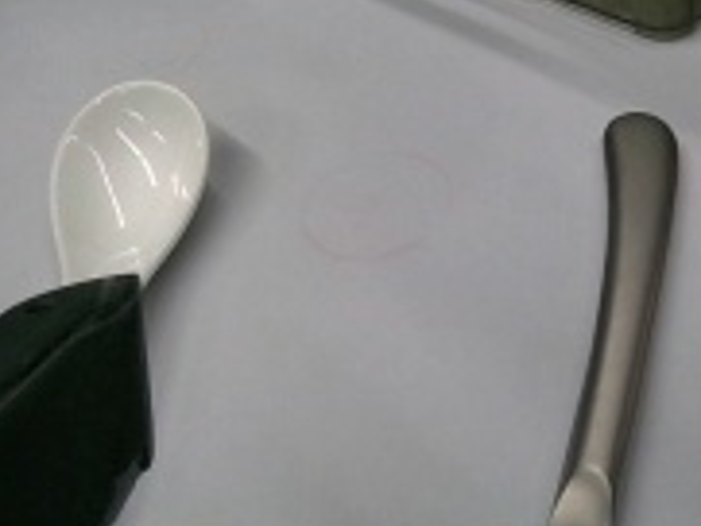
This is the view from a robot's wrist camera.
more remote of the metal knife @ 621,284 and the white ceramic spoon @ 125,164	The white ceramic spoon
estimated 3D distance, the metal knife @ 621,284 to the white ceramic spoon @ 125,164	13 centimetres
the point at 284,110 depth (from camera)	25 centimetres
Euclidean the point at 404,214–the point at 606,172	5 centimetres
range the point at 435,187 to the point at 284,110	6 centimetres
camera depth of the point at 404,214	21 centimetres
